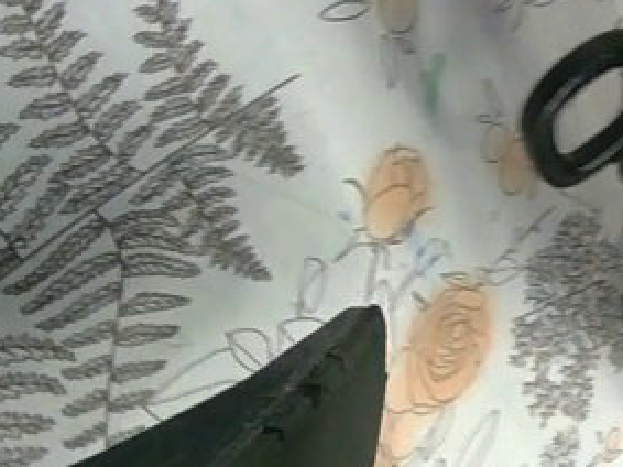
the surface at <414, 53> z distance from camera ... 7.2 inches
the surface at <373, 289> observed depth ... 7.4 inches
distance the surface at <216, 402> to the surface at <414, 53> ... 3.8 inches
distance camera to the surface at <172, 287> ... 6.2 inches
depth at the surface at <375, 146> ... 7.1 inches
